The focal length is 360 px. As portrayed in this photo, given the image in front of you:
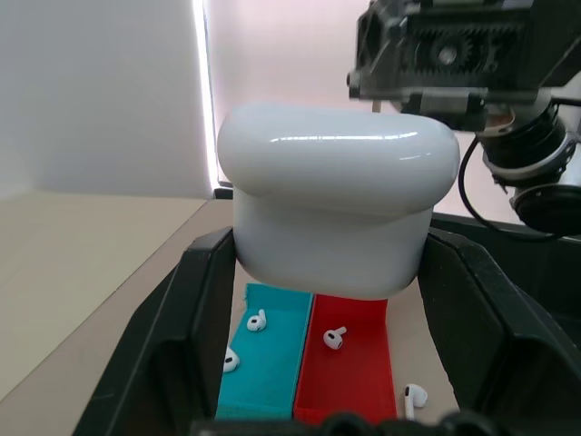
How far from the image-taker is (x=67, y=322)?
0.390 metres

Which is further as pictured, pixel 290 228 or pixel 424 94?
pixel 424 94

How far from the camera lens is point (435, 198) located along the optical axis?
7.5 cm

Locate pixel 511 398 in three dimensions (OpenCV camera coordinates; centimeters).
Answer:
(4.0, 3.2, 6.4)

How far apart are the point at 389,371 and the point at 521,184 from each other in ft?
0.645

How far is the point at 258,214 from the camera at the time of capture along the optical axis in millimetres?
90

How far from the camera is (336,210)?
8.1 centimetres

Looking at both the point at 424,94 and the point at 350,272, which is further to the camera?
the point at 424,94

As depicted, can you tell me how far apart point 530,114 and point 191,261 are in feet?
0.909

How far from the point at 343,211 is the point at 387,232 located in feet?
0.044

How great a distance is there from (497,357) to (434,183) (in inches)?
1.33

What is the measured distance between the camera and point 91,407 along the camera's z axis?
0.183 ft

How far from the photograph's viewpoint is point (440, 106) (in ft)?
0.456

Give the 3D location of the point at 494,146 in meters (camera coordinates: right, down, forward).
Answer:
(0.166, -0.059, 0.288)

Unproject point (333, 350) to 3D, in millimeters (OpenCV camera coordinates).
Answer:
(40, 122, 332)

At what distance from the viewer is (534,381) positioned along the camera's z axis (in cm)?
6.1

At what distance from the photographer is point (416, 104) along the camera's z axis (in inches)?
5.55

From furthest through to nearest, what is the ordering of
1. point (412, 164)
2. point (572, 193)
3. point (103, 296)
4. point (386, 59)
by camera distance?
point (103, 296) → point (572, 193) → point (386, 59) → point (412, 164)

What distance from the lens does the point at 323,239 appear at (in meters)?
0.090

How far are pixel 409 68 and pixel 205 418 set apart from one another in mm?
134

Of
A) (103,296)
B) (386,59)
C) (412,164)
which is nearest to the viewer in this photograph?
(412,164)

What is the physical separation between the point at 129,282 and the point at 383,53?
1.451 feet
